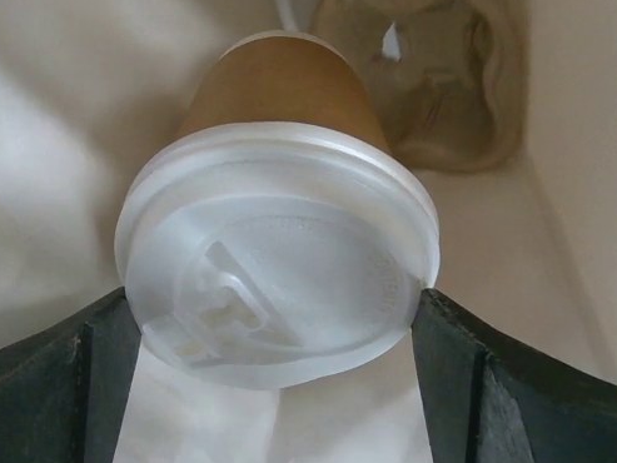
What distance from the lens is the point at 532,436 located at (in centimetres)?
7.4

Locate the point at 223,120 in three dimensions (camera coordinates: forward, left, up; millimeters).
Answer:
(139, 22, 28)

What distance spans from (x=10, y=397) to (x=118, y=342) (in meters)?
0.05

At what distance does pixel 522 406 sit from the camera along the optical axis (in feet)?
0.26

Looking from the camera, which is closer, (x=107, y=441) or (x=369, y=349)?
(x=107, y=441)

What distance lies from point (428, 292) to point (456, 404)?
3.6 cm

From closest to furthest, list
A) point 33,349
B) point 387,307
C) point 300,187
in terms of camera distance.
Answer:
point 33,349, point 300,187, point 387,307

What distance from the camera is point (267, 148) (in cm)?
11.8

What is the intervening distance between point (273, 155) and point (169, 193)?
26mm

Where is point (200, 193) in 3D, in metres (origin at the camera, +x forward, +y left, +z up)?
(0.120, 0.024, 0.008)

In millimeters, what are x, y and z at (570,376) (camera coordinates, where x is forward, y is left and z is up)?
(88, -43, -24)

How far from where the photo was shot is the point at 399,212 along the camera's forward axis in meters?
0.13

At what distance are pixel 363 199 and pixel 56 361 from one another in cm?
7.0

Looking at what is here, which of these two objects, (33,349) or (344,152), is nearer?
(33,349)

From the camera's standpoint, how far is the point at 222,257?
0.421 ft

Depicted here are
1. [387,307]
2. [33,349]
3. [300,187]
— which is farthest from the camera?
[387,307]

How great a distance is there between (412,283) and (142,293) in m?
0.07

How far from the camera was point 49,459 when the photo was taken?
0.299 feet

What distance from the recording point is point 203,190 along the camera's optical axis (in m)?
0.12

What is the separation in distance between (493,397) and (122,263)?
9.3 centimetres

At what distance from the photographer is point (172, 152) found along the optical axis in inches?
4.88

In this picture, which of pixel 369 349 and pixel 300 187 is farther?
pixel 369 349

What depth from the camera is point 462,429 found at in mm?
105
